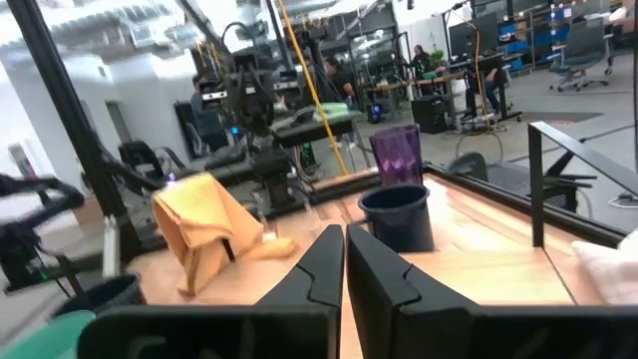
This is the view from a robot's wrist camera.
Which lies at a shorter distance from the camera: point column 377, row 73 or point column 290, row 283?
Point column 290, row 283
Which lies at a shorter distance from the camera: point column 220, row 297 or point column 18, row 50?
Point column 220, row 297
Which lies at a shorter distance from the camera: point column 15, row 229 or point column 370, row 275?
Point column 370, row 275
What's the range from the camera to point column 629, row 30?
454.9 cm
